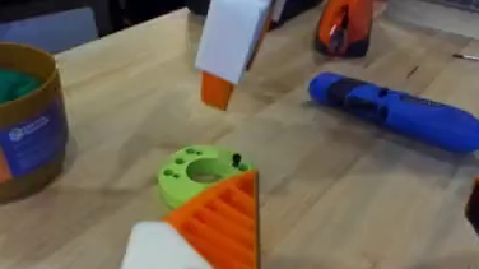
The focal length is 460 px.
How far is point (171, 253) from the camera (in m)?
0.142
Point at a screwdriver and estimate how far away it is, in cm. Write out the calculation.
Location: (429, 121)
Edges: (403, 134), (414, 97)
Size in pixels = √((414 − 403)² + (134 − 97)²) = 39 px
Real size ≈ 4.3 cm
Depth = focal length × real size / size in pixels = 460 × 4.3 / 39 = 50.7 cm
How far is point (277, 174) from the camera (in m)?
0.465
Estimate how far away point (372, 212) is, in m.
0.426
